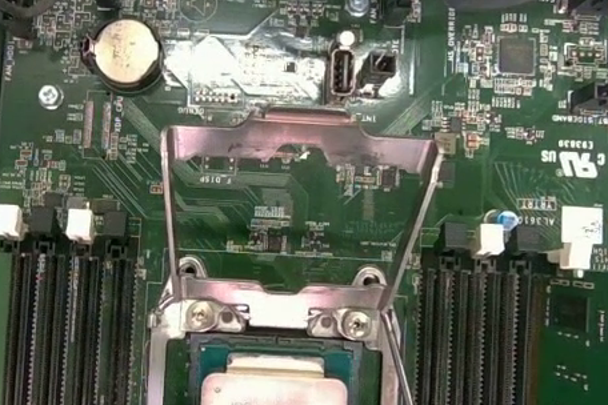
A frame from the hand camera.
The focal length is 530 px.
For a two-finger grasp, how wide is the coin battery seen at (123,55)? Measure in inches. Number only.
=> 0.9
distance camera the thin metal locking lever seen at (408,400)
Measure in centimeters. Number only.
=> 15.9
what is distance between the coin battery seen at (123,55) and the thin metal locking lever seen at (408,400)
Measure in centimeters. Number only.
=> 13.6
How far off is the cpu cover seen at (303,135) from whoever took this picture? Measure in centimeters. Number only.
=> 16.4
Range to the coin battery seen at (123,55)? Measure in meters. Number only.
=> 0.160
